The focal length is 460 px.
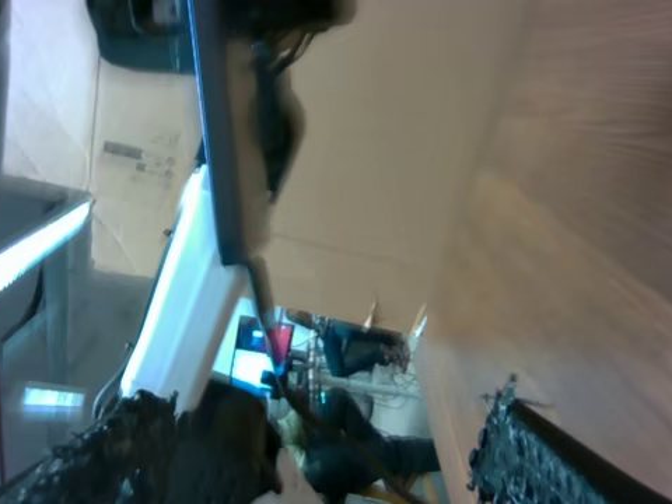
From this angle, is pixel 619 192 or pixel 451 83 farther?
pixel 451 83

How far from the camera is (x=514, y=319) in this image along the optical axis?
56.4 cm

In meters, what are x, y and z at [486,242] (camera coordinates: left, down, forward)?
(-0.227, -0.014, 0.687)

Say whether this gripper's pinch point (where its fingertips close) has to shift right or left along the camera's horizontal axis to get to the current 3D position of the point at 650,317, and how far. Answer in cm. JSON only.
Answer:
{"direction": "right", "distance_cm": 25.5}

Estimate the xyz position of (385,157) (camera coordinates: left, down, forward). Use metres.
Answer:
(-0.089, -0.169, 0.812)

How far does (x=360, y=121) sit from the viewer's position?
79.1 cm

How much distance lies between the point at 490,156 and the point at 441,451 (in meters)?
0.47

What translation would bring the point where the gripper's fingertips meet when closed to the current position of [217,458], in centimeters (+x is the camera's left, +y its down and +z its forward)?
(8.4, 11.4, 22.9)

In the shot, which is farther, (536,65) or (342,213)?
(342,213)

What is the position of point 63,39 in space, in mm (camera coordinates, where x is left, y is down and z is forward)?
(460, -358, 756)

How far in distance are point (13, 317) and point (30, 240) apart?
103.7 cm

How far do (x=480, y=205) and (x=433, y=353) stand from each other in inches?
10.61

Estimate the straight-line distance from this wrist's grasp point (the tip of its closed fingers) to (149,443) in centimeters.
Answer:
3.6

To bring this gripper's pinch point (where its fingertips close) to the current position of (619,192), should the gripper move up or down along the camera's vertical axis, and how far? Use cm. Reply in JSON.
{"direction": "up", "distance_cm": 9.1}

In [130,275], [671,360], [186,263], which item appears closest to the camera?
[186,263]

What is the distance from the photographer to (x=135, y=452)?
76 mm

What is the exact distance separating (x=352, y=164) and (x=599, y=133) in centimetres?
42.7

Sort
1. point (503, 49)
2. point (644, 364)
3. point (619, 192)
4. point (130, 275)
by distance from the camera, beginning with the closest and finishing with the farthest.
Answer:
point (644, 364) < point (619, 192) < point (503, 49) < point (130, 275)

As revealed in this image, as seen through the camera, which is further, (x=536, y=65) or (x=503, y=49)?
(x=503, y=49)

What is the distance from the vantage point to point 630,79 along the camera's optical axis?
1.478 ft

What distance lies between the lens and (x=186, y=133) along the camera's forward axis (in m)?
0.81

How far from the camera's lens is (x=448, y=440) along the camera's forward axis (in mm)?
667

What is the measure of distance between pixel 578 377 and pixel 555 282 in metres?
0.11

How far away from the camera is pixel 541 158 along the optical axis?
58.4 cm

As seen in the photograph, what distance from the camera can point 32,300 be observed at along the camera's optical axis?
3700 millimetres

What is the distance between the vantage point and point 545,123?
592 millimetres

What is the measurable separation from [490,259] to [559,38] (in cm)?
31.2
